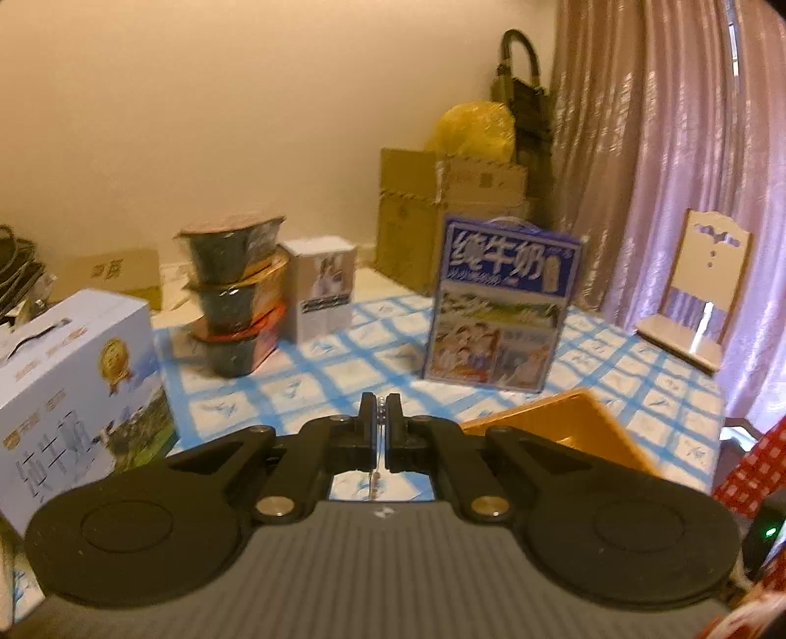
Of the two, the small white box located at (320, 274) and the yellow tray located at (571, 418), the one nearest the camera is the yellow tray.
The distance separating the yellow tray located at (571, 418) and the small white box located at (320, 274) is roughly 48.8cm.
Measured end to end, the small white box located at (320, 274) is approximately 19.3cm.
